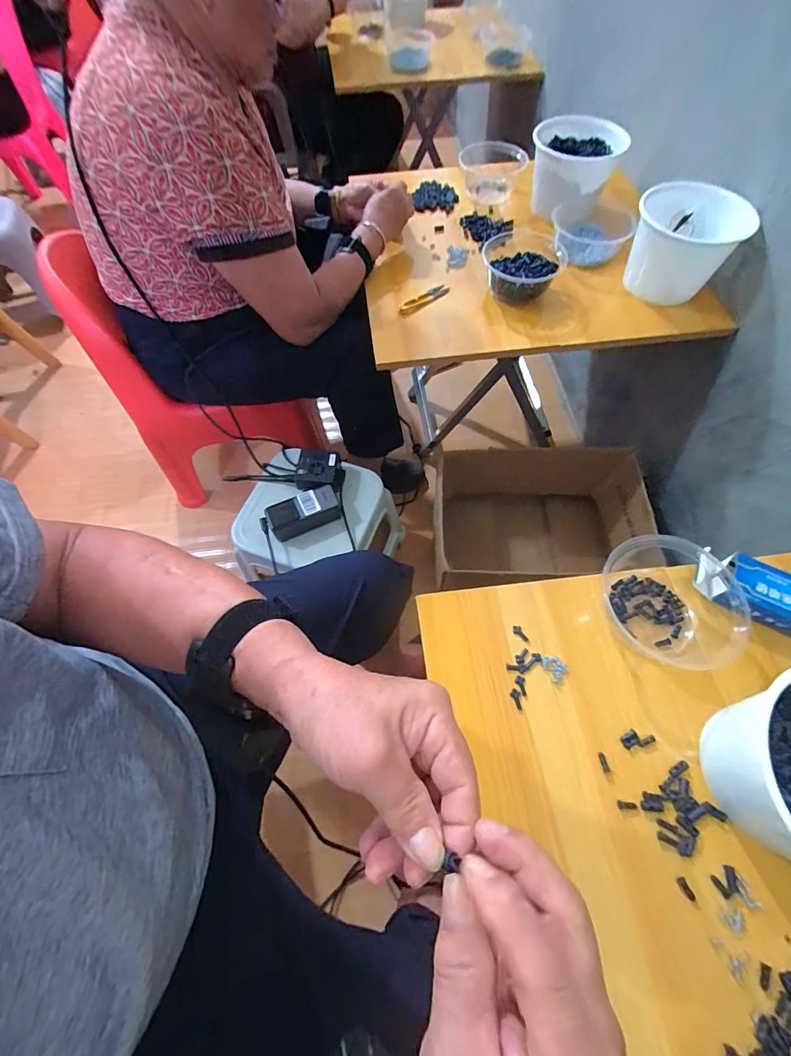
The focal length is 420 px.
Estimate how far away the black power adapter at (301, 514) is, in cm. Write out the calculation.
Opposite edges: (262, 525), (336, 493)
Actual size ≈ 14.8 cm
Size in pixels = √((336 − 262)² + (525 − 493)²) = 81 px
Distance = focal length × actual size / size in pixels = 420 × 14.8 / 81 = 76.7 cm
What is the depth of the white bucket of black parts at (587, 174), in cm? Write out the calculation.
Opposite edges: (550, 118), (550, 221)
Actual size ≈ 19.3 cm
Size in pixels = 221 − 118 = 103 px
Distance = focal length × actual size / size in pixels = 420 × 19.3 / 103 = 78.7 cm
